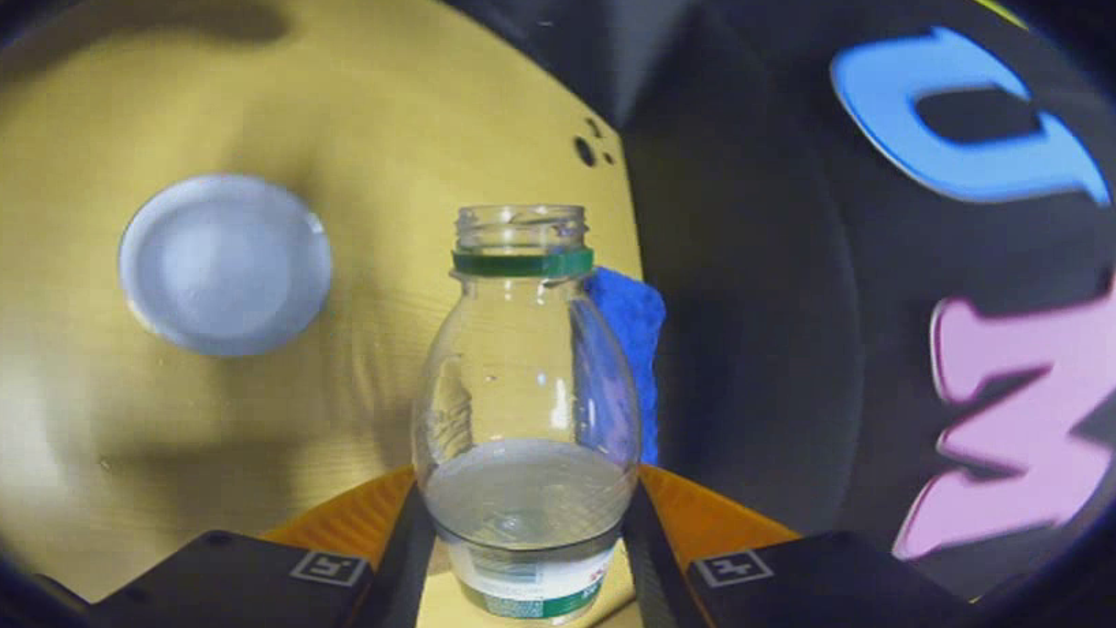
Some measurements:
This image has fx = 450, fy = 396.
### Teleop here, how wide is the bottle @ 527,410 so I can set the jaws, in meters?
0.056 meters

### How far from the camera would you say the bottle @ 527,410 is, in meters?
0.099 meters

